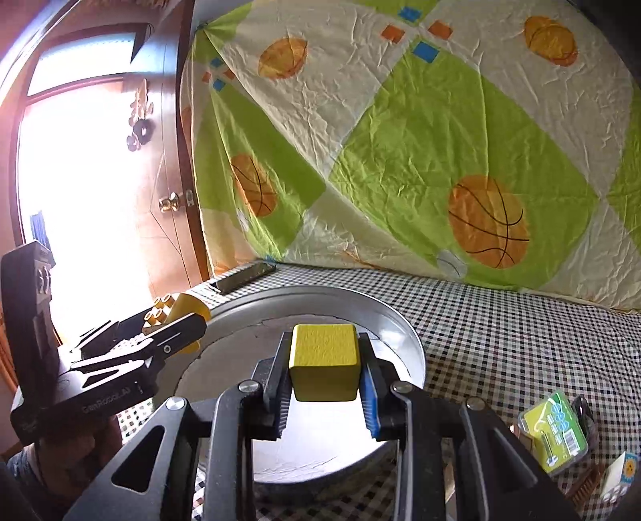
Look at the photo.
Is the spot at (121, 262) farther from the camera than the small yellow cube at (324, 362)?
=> yes
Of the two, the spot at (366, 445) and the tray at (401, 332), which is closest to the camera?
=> spot at (366, 445)
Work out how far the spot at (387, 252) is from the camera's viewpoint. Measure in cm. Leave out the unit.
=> 48.6
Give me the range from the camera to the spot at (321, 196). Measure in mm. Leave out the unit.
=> 503
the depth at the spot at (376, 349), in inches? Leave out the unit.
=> 11.4
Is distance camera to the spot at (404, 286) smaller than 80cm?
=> yes
